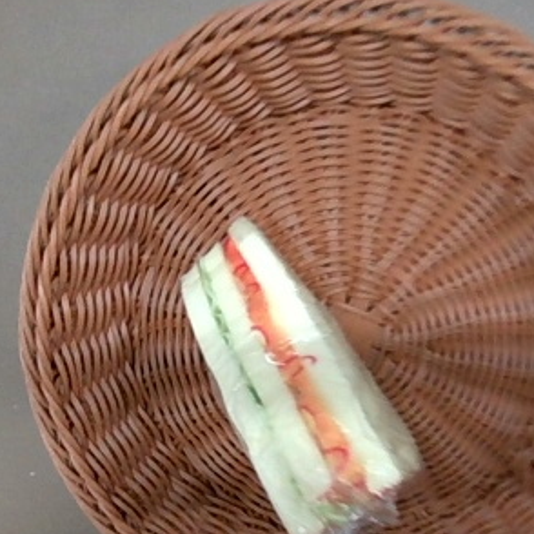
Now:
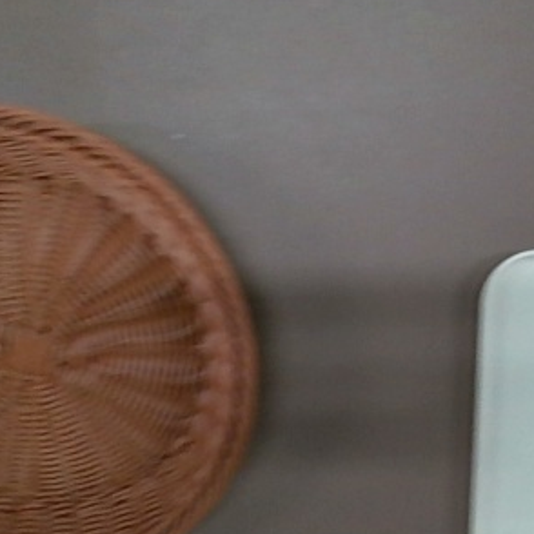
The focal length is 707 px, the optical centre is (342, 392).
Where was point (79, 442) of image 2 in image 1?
hidden
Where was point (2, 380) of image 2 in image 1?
hidden
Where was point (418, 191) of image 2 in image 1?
out of view
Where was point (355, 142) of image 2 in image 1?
out of view
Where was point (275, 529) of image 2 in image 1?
out of view
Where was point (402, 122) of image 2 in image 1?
out of view
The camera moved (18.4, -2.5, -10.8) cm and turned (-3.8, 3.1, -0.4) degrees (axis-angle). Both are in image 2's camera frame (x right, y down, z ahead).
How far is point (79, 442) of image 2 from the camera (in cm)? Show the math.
Match in image 1: hidden, so can't triangulate
Depth ≈ 47.8 cm
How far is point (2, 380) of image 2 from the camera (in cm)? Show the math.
Match in image 1: hidden, so can't triangulate
Depth ≈ 46.4 cm
